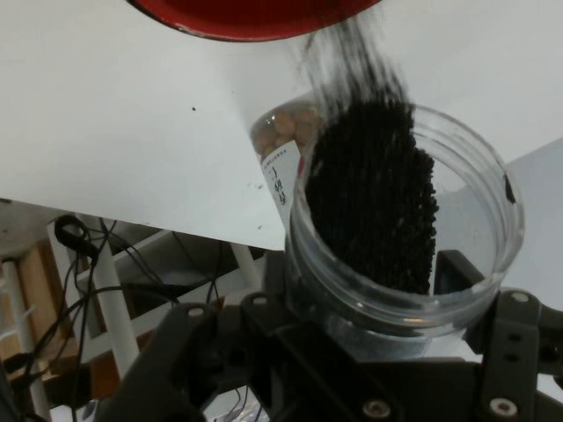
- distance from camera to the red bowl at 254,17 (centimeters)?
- About 22.0 centimetres
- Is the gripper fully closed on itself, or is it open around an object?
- Open around an object
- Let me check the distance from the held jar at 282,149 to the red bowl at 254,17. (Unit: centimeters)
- About 18.3 centimetres
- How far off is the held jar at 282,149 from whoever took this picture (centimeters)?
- About 39.9 centimetres
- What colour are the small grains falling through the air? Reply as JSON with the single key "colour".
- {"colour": "black"}
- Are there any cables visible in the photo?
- Yes
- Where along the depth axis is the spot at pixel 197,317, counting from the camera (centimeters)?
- About 13.4 centimetres
